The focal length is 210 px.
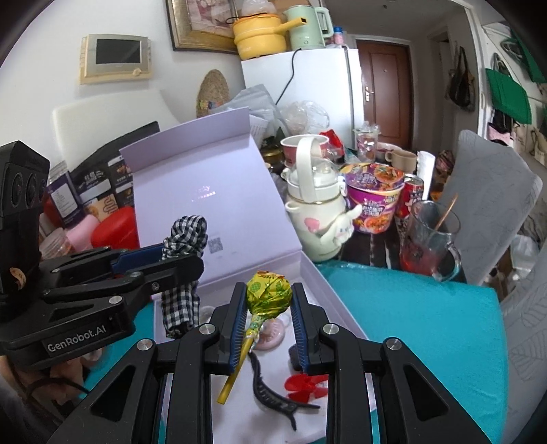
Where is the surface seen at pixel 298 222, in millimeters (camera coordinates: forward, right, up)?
(299, 42, 15)

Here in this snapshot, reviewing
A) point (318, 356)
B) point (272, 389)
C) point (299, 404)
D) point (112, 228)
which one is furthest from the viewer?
point (112, 228)

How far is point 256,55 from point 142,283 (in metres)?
0.960

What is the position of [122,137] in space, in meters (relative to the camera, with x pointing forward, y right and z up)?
(0.280, -0.262, 0.170)

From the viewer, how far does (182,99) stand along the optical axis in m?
0.560

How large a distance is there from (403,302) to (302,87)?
0.828 meters

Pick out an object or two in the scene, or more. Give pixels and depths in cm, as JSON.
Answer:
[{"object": "yellow lollipop", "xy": [268, 294], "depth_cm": 10.6}, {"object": "open white box", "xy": [315, 285], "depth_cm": 27.0}]

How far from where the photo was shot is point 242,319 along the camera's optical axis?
9.4 centimetres

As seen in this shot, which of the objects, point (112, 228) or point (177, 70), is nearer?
point (112, 228)

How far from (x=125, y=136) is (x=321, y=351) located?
408 mm

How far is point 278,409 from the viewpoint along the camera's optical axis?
0.525 ft

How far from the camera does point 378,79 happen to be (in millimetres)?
2415

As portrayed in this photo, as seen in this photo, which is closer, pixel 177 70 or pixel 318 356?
pixel 318 356

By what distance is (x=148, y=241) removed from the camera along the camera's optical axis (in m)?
0.271

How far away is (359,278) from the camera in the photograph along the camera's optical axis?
289mm

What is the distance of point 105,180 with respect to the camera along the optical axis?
0.295m

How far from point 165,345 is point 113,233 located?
260mm

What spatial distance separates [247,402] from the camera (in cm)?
18.1
